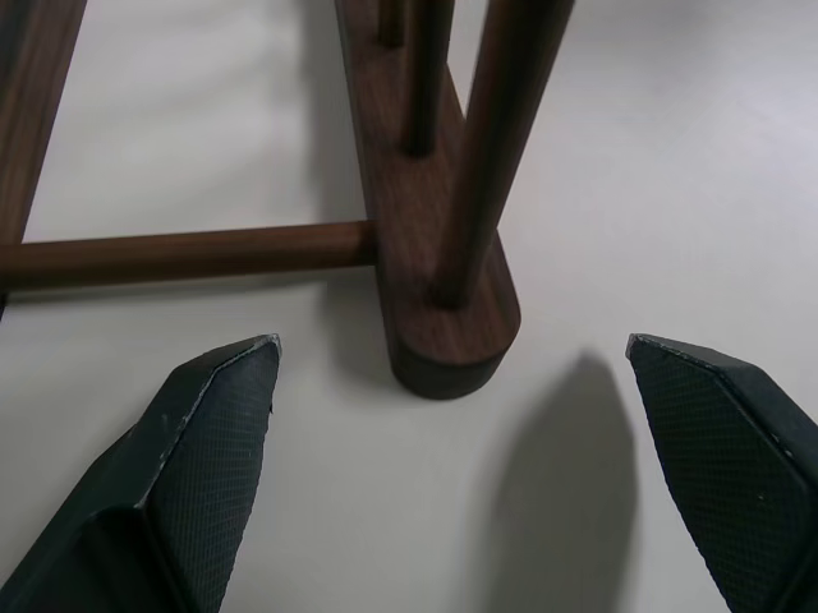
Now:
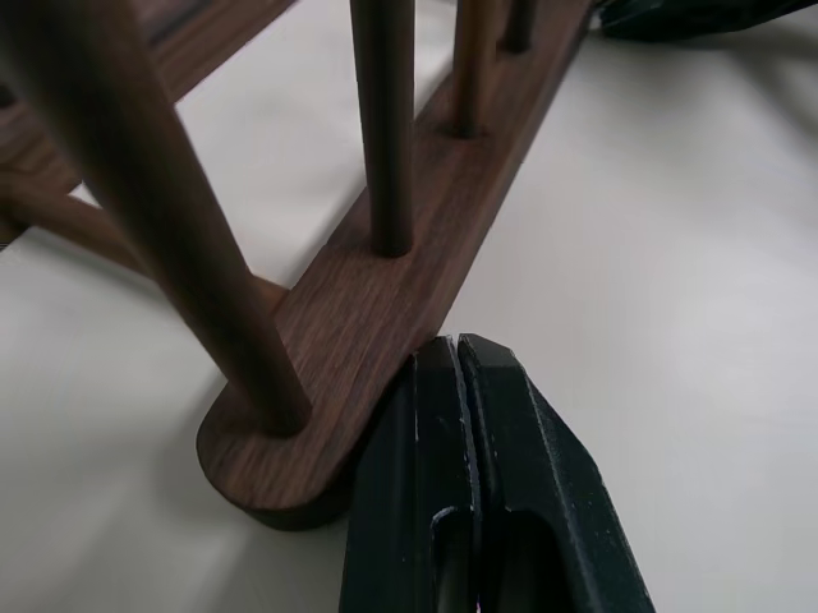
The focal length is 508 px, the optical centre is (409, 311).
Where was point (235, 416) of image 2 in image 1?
on the gripper
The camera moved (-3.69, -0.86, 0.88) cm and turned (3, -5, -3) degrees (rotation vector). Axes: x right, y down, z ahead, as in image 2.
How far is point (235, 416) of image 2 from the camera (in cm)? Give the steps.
Same point in image 1: it moves with the camera, so can't triangulate
Depth: about 8.2 cm
